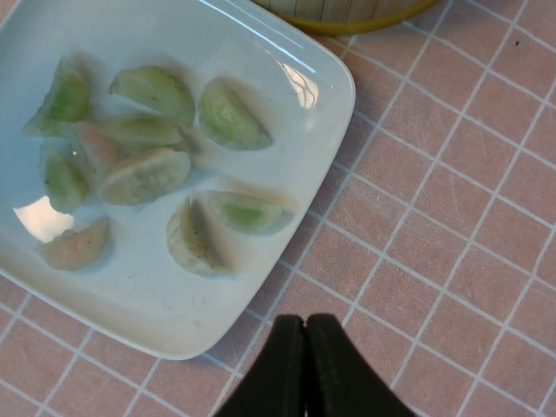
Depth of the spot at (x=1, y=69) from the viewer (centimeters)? Approx. 37.0 cm
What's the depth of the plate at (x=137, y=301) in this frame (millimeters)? Approx. 351 mm
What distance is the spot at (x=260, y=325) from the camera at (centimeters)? Approx. 35.3 cm
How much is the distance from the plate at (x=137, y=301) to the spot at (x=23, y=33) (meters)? Approx. 0.202 m
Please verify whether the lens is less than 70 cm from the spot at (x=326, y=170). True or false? True
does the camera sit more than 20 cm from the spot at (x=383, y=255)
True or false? True
